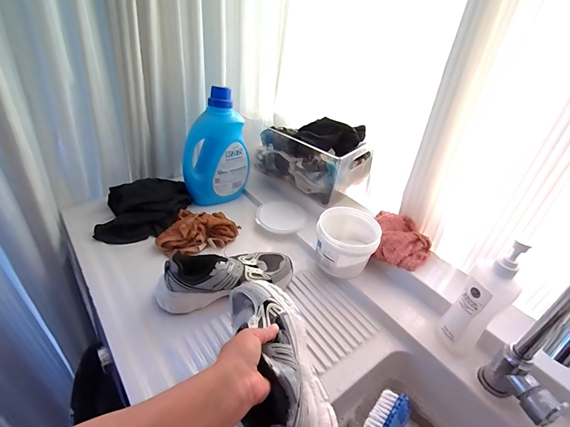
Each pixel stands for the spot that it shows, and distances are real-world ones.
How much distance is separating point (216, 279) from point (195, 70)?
0.499 m

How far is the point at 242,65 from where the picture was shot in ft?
2.690

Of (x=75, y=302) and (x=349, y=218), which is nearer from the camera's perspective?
(x=349, y=218)

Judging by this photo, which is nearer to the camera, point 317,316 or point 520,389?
point 520,389

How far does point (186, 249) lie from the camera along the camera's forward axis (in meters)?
0.671

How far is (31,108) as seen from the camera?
605 millimetres

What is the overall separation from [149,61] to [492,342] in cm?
82.1

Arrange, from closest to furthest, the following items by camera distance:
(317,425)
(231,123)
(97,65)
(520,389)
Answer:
(317,425) → (520,389) → (97,65) → (231,123)

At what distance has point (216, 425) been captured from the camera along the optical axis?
1.043 feet

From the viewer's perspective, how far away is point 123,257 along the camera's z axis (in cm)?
66.7

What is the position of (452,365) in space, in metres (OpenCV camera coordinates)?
(0.279, 0.255, 0.555)

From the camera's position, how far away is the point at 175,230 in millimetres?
684

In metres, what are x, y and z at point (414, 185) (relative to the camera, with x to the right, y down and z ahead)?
(0.262, -0.057, 0.671)

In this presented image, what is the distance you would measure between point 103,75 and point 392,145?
0.817 m

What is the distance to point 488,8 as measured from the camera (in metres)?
0.468

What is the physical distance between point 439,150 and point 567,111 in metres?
0.186

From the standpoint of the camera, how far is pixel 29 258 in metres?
0.716

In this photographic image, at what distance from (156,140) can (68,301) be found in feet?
1.502

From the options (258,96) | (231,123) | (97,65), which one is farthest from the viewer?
(258,96)

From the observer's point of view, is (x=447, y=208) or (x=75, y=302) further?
(x=75, y=302)

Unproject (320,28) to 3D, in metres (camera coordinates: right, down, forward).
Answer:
(0.090, -0.475, 0.839)

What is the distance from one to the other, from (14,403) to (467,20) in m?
1.288

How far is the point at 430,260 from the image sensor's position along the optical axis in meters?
0.715
